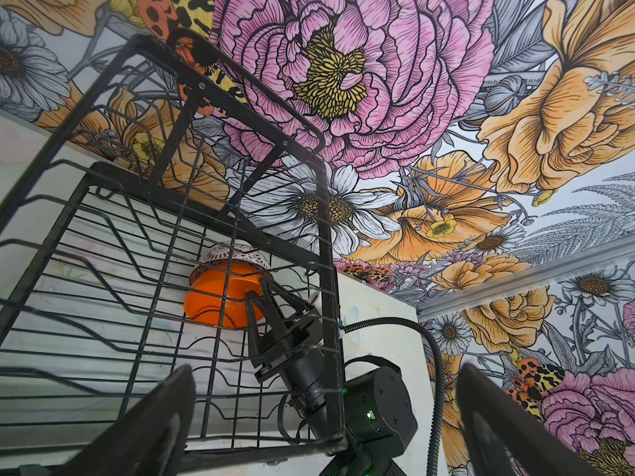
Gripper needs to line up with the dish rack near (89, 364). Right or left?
left
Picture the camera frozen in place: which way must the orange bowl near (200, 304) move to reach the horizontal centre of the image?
right
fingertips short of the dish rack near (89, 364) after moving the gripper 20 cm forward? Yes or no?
No
